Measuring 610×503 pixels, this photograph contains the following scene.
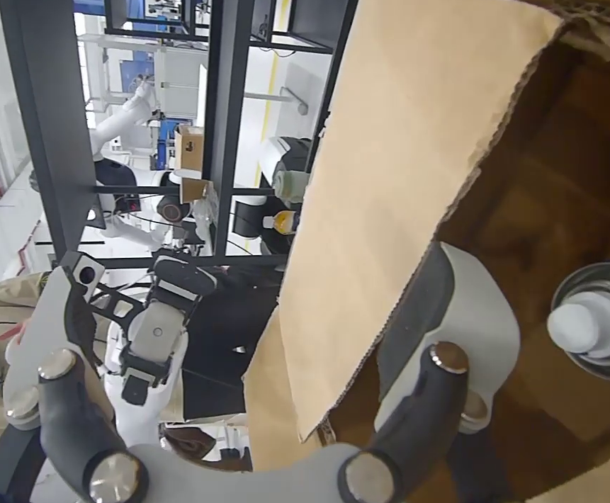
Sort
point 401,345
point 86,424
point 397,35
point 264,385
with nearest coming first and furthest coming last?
point 86,424 → point 401,345 → point 397,35 → point 264,385

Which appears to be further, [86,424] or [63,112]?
[63,112]

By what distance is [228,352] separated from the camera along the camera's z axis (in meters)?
0.807

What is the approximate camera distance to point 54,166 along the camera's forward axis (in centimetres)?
53.2

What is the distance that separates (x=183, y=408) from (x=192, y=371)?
8.8 centimetres

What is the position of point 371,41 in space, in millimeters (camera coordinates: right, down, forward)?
(29, -89, 143)

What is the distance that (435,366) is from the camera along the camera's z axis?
7.6 cm

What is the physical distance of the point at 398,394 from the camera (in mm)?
78

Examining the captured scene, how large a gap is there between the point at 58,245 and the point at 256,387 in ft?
1.673

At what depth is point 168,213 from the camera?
1230 millimetres

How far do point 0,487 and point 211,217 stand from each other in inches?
28.12

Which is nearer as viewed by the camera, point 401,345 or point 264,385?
point 401,345

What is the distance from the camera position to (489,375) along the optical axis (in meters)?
0.083

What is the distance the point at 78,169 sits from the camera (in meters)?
0.659

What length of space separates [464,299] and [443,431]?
0.029 m

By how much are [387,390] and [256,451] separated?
0.916ft

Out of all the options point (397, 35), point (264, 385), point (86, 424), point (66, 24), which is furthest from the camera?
point (66, 24)

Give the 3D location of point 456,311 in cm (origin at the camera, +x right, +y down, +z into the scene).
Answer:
(3.3, 1.4, 8.2)

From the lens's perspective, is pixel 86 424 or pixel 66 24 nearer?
pixel 86 424

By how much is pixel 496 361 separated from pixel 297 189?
79.4 cm

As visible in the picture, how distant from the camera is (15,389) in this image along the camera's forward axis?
72 mm

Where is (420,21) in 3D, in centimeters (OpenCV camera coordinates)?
(4.0, -7.9, 11.6)

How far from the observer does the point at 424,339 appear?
81mm
